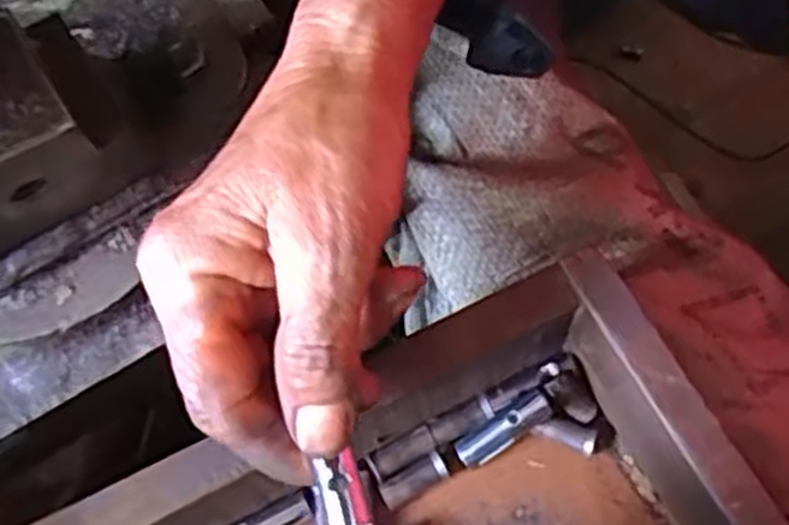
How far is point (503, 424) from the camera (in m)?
0.32
